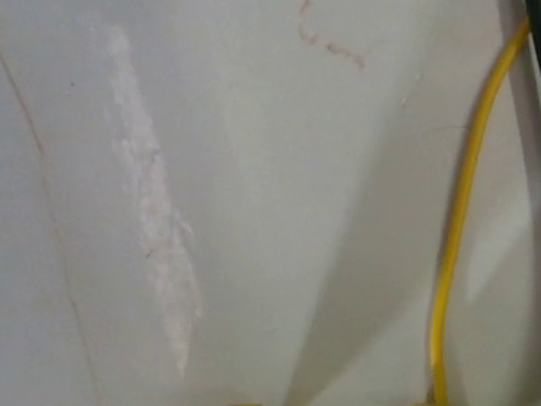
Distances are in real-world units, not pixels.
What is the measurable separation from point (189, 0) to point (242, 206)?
0.033m

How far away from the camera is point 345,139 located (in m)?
0.090

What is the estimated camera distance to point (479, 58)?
0.086m

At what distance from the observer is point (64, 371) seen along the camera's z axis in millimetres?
102

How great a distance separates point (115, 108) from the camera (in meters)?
0.097

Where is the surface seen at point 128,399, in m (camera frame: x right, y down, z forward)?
(-0.024, 0.034, 0.100)

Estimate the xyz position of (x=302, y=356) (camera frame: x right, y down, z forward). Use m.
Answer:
(0.005, 0.025, 0.094)

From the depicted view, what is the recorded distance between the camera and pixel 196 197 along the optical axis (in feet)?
0.313

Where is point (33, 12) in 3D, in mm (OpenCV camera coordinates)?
(-38, -31, 99)

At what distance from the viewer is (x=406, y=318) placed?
90 millimetres

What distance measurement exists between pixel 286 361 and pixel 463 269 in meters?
0.032

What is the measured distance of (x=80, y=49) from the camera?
98 mm

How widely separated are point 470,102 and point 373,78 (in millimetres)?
15

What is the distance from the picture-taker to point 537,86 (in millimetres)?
85

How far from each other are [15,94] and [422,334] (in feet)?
0.253

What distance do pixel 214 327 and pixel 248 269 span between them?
11 mm

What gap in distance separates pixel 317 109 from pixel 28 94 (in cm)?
4.8

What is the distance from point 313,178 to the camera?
0.301ft
